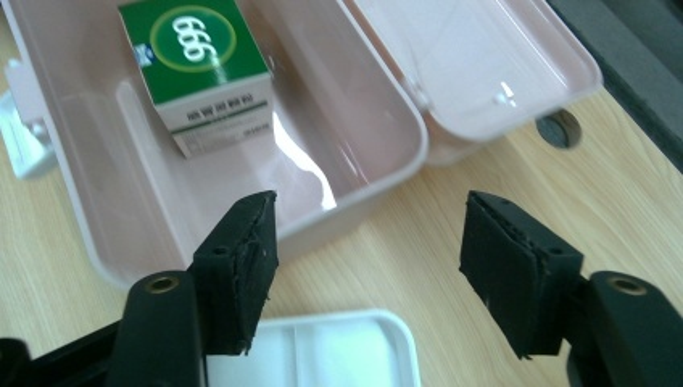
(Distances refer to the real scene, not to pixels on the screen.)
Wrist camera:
How much is the distance from pixel (440, 253) to pixel (70, 39)?
313 mm
Answer this for the image: pixel (282, 323) closer to the camera than pixel (287, 187)?
yes
From where the camera stands, is pixel (591, 253) or pixel (62, 320) closer?
pixel (62, 320)
i need the depth for pixel (440, 253)
288 mm
If I'm looking through this camera, how far away is pixel (99, 278)?
248 mm
For this image, determine the depth of pixel (70, 39).
238 mm
